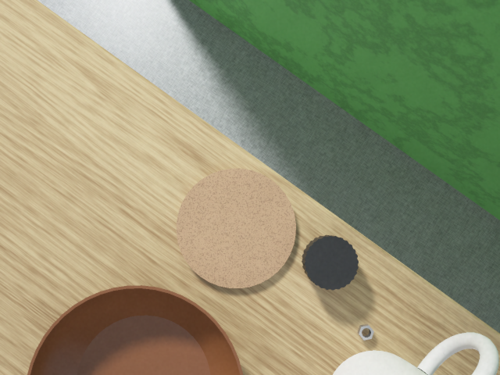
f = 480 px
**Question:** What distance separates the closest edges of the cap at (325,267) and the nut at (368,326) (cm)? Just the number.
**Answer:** 3.3

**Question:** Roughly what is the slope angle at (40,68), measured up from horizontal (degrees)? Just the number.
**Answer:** 0

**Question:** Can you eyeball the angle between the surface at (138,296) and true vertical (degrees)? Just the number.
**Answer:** 41

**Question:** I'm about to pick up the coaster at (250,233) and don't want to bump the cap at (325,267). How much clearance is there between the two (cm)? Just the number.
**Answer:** 0.9

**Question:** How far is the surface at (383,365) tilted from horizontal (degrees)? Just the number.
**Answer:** 88

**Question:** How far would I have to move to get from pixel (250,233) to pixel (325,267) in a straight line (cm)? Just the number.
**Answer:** 5.9

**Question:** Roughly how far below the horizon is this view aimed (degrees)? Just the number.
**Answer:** 86

